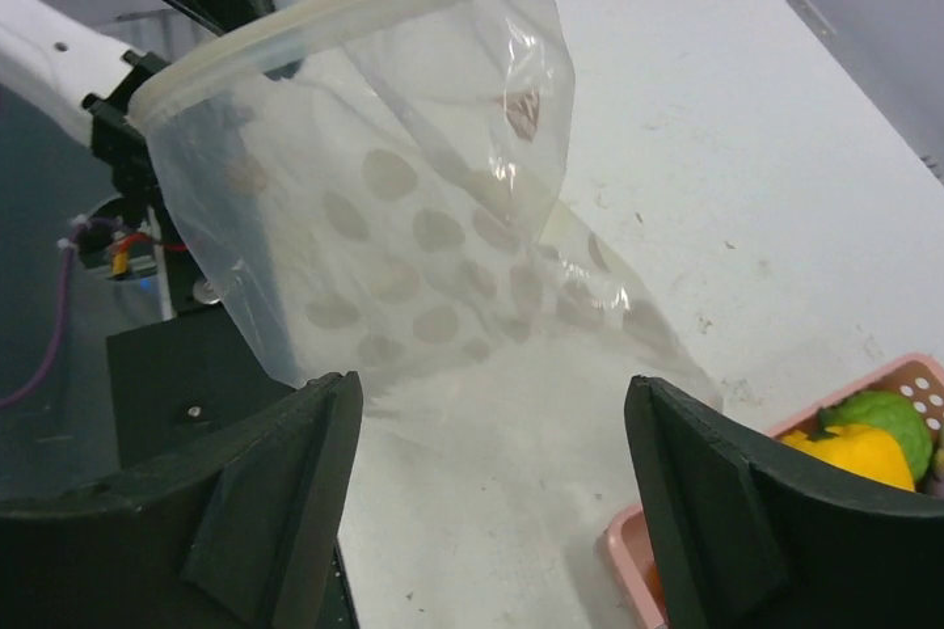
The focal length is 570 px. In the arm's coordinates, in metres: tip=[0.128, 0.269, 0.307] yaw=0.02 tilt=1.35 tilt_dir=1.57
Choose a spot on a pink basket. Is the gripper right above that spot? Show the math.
Pink basket: at (914, 376)
Spot straight below the gripper: (467, 529)
Error right in the image ≈ 0.337 m
Error up in the image ≈ 0.102 m
Image right, in the arm's axes = (cos(yaw), sin(yaw)) = (cos(0.02), sin(0.02)) = (1.000, 0.020)
Image up, in the arm's axes = (-sin(yaw), cos(yaw)) = (-0.020, 1.000)
Move = error right × image right + error up × image up = 0.337 × (1.000, 0.020) + 0.102 × (-0.020, 1.000) = (0.335, 0.109) m
Goal = tip + move = (0.128, 0.269) + (0.335, 0.109) = (0.463, 0.378) m
Length of the move = √(0.335² + 0.109²) = 0.352 m
Lined up (within 0.02 m)? 0.352 ≥ 0.02, so no
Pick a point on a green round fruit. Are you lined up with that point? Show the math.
Green round fruit: at (880, 409)
Spot straight below the gripper: (467, 529)
Error right in the image ≈ 0.301 m
Error up in the image ≈ 0.076 m
Image right, in the arm's axes = (cos(yaw), sin(yaw)) = (cos(0.02), sin(0.02)) = (1.000, 0.020)
Image up, in the arm's axes = (-sin(yaw), cos(yaw)) = (-0.020, 1.000)
Move = error right × image right + error up × image up = 0.301 × (1.000, 0.020) + 0.076 × (-0.020, 1.000) = (0.299, 0.082) m
Goal = tip + move = (0.128, 0.269) + (0.299, 0.082) = (0.427, 0.351) m
Length of the move = √(0.299² + 0.082²) = 0.310 m
Lined up (within 0.02 m)? 0.310 ≥ 0.02, so no
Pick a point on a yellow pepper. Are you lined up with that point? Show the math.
Yellow pepper: at (852, 446)
Spot straight below the gripper: (467, 529)
Error right in the image ≈ 0.243 m
Error up in the image ≈ 0.038 m
Image right, in the arm's axes = (cos(yaw), sin(yaw)) = (cos(0.02), sin(0.02)) = (1.000, 0.020)
Image up, in the arm's axes = (-sin(yaw), cos(yaw)) = (-0.020, 1.000)
Move = error right × image right + error up × image up = 0.243 × (1.000, 0.020) + 0.038 × (-0.020, 1.000) = (0.242, 0.043) m
Goal = tip + move = (0.128, 0.269) + (0.242, 0.043) = (0.370, 0.312) m
Length of the move = √(0.242² + 0.043²) = 0.246 m
Lined up (within 0.02 m)? 0.246 ≥ 0.02, so no
